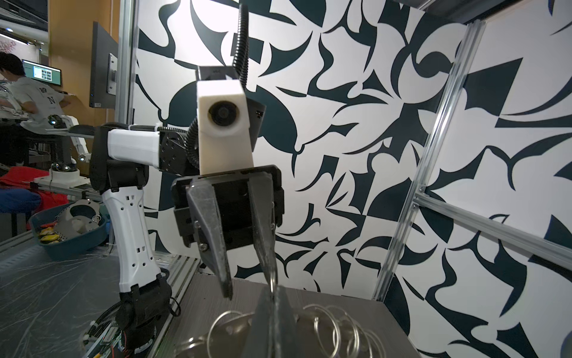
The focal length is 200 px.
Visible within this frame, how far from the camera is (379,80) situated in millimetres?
665

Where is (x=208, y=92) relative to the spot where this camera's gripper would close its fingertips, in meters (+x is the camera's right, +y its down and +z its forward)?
(-0.040, -0.103, 0.033)

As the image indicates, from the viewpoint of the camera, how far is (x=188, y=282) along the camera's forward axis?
646mm

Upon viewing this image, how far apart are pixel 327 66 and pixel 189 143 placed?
0.600m

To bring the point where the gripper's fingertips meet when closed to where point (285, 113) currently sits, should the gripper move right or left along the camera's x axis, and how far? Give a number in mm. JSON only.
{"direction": "right", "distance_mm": 41}

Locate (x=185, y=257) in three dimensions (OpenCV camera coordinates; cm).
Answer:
(-33.0, 26.7, 75.7)

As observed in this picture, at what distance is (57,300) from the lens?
492 mm

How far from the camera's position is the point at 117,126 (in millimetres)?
394

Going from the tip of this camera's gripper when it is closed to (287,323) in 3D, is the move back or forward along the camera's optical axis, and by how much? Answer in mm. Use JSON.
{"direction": "back", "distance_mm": 25}

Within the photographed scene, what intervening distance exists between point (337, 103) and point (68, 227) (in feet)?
3.249

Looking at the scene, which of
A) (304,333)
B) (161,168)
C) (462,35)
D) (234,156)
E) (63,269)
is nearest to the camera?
(234,156)

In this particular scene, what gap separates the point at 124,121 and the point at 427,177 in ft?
3.412

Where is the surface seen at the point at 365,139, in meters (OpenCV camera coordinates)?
(0.327, -0.138, 0.704)

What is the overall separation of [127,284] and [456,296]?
818mm

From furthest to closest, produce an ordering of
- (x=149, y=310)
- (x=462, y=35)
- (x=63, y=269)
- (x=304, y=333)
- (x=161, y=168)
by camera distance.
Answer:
(x=462, y=35), (x=63, y=269), (x=304, y=333), (x=149, y=310), (x=161, y=168)

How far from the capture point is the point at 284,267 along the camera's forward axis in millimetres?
792

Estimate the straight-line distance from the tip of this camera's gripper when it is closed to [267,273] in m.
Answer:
0.032

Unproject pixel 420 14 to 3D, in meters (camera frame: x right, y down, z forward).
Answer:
(0.468, -0.494, 0.634)

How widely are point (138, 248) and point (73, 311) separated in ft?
0.882

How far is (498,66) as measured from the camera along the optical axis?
56.0 centimetres

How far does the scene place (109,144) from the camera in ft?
1.247

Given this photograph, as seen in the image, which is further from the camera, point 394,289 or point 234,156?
point 394,289

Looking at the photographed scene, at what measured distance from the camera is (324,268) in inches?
31.56

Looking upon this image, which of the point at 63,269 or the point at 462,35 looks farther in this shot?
the point at 462,35

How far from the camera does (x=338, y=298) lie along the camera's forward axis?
0.731m

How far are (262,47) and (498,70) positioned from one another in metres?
0.671

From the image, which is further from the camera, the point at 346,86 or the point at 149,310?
the point at 346,86
